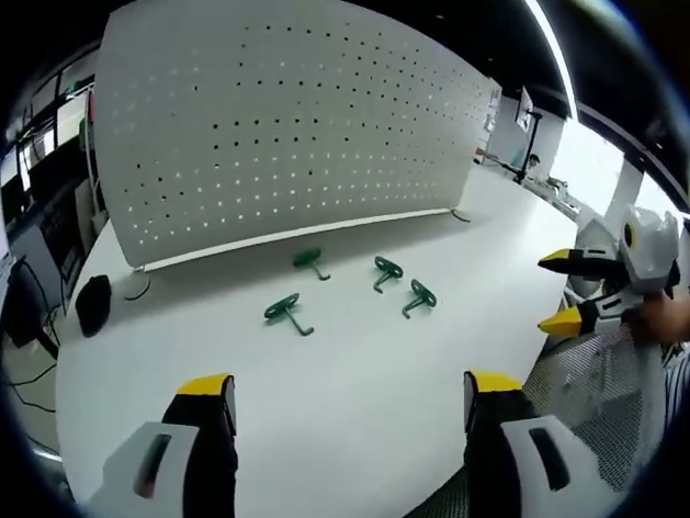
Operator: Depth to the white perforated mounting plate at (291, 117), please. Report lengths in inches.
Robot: Roughly 9.8 in
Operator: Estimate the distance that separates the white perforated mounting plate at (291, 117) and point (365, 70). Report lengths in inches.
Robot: Roughly 5.0 in
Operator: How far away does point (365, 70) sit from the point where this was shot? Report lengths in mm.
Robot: Roughly 245 mm
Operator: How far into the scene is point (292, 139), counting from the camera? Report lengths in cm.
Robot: Roughly 26.8 cm
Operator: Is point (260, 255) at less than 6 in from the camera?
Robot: No
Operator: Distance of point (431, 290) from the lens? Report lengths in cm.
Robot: Roughly 30.3 cm
